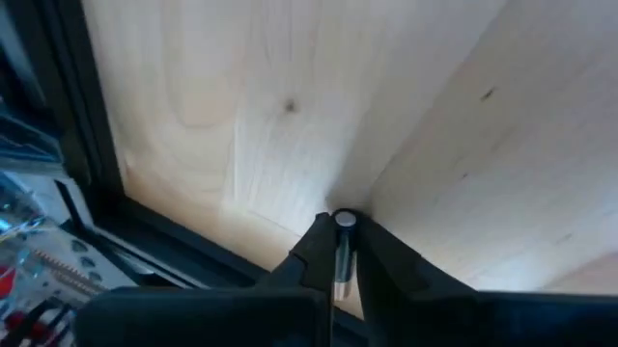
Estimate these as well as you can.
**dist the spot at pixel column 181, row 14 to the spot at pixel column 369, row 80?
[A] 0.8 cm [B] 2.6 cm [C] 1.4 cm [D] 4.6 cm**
D

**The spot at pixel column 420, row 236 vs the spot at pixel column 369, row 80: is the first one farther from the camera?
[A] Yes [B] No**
A

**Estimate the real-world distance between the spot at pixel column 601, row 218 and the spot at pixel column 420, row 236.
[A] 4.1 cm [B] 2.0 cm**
A

